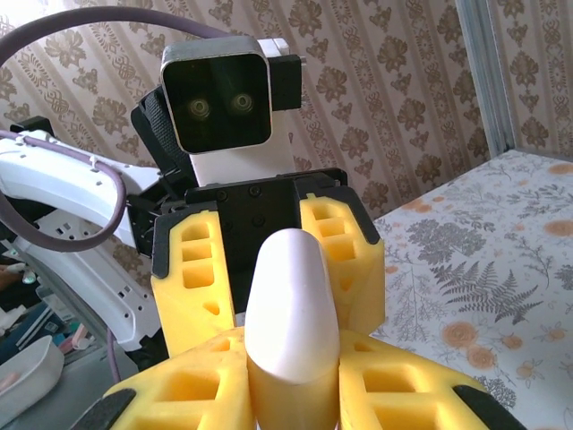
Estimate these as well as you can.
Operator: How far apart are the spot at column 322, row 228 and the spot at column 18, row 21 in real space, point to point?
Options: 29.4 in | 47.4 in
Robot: 29.4 in
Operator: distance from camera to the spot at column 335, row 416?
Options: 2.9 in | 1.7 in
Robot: 2.9 in
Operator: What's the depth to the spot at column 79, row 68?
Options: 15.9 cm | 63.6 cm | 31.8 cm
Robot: 63.6 cm
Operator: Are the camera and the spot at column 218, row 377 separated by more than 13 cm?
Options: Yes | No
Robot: No
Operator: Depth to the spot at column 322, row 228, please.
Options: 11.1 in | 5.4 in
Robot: 5.4 in
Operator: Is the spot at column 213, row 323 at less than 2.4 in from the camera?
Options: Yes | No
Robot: No
